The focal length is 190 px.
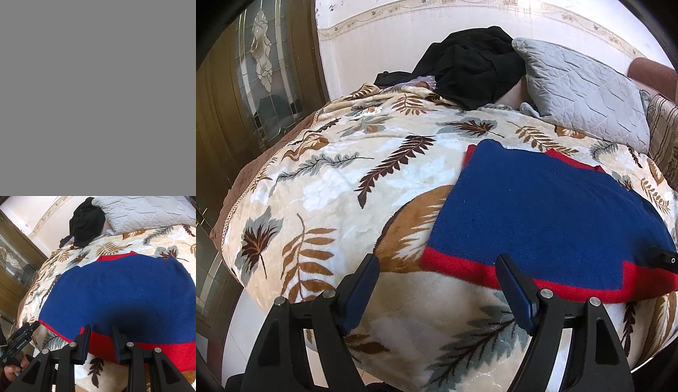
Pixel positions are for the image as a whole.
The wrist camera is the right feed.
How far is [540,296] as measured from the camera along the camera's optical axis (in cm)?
6.9

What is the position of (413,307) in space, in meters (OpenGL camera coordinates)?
(-0.019, -0.085, -0.140)

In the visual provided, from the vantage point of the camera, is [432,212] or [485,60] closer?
[432,212]

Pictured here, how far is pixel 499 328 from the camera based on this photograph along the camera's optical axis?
0.124 m

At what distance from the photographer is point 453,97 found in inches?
20.07

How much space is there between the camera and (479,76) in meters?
0.484

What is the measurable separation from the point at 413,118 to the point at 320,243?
0.390m

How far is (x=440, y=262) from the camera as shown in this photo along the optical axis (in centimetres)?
14.8

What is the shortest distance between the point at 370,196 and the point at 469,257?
6.12 inches

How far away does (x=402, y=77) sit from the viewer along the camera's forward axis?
0.733m

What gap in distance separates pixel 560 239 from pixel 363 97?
30.86 inches

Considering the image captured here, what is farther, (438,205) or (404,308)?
(438,205)

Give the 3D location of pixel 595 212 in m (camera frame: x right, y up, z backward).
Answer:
(0.203, -0.006, -0.171)

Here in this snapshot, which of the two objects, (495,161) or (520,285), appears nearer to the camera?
(520,285)

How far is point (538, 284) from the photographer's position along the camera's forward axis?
0.422 feet

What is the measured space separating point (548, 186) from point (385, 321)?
237 mm

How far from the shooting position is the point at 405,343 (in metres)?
0.121
